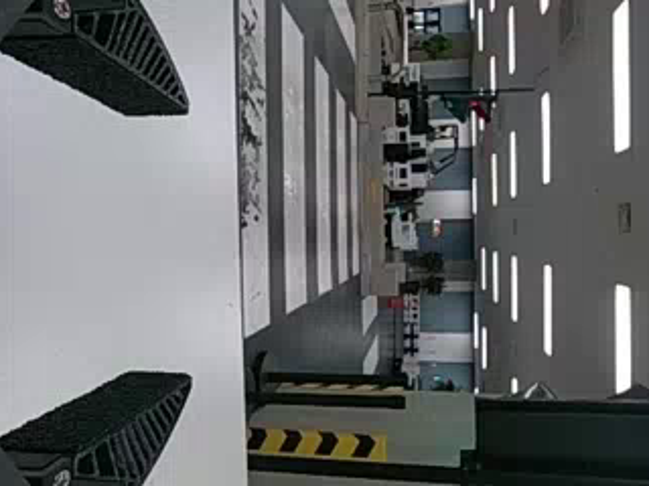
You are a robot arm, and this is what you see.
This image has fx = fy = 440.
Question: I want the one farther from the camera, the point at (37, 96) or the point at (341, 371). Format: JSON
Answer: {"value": "point at (341, 371)"}

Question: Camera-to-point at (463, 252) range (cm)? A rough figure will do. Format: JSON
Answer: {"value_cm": 1294}

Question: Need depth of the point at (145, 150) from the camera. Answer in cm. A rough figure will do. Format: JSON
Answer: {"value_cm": 43}

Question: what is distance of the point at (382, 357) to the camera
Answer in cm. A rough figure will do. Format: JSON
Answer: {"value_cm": 989}

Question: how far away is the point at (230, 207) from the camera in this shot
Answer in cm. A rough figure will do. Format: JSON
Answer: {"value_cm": 61}

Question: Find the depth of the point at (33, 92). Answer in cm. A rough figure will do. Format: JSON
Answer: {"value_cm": 31}

